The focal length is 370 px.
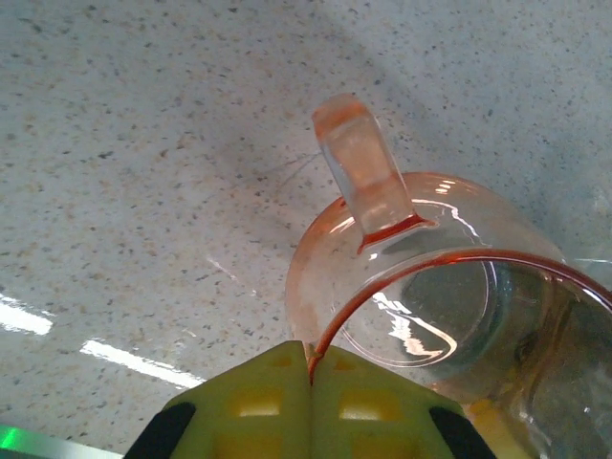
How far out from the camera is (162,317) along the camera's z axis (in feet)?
0.647

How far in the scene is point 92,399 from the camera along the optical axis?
0.620 feet

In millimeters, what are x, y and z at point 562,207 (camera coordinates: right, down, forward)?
(213, -18, 306)

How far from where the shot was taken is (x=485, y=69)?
25.7 cm

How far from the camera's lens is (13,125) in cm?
16.2

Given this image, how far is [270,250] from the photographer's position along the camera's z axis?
0.215m

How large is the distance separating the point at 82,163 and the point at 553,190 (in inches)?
13.02

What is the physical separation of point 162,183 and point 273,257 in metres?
0.073

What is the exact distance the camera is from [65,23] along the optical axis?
164 mm

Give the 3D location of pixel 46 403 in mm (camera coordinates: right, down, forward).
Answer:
(-128, 86, 181)

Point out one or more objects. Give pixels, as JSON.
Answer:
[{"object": "pink cup", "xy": [430, 287]}]

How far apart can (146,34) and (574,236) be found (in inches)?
13.86

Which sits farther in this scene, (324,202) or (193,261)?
(324,202)

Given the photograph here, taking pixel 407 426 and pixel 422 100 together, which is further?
pixel 422 100

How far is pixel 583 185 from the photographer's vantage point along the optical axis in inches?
12.31

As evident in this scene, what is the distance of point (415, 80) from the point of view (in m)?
0.237

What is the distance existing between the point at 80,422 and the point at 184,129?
6.25 inches

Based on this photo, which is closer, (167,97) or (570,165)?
(167,97)
